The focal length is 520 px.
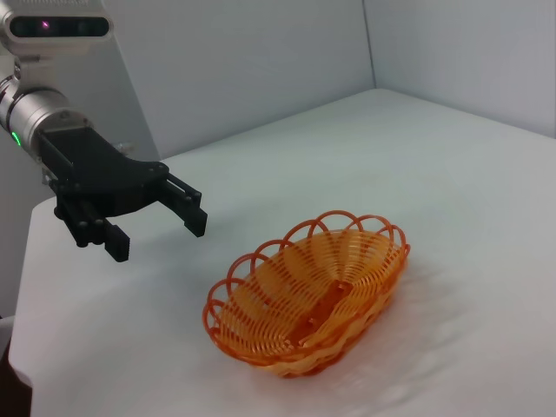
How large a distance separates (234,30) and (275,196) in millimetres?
352

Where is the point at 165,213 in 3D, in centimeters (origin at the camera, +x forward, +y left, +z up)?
(65.4, 14.7, -0.4)

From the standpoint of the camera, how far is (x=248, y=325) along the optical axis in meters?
0.387

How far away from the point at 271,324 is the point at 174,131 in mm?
546

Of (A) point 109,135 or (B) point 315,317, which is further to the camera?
(A) point 109,135

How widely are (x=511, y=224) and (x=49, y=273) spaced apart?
473mm

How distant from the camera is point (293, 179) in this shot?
0.654 metres

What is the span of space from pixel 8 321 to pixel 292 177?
2.013ft

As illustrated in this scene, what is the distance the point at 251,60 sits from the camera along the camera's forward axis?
862 mm

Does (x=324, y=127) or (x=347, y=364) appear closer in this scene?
(x=347, y=364)

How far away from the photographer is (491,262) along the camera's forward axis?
41.3 centimetres

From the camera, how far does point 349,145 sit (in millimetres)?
711

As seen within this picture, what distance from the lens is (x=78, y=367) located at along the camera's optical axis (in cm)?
42.0

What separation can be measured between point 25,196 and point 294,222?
839 millimetres

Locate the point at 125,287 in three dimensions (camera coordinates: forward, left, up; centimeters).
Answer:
(51.4, 15.4, -7.6)

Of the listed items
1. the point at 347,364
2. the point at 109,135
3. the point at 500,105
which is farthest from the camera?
the point at 109,135

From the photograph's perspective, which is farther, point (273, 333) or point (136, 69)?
point (136, 69)

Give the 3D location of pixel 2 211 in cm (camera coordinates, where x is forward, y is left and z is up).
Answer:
(115.3, 61.1, -0.4)

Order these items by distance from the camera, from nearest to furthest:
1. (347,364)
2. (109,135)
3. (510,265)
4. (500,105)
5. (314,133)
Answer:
1. (347,364)
2. (510,265)
3. (500,105)
4. (314,133)
5. (109,135)

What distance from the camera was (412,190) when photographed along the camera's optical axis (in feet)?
1.810

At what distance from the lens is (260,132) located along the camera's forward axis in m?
0.864

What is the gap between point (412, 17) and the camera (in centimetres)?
77.8

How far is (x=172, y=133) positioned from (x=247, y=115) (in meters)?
0.128
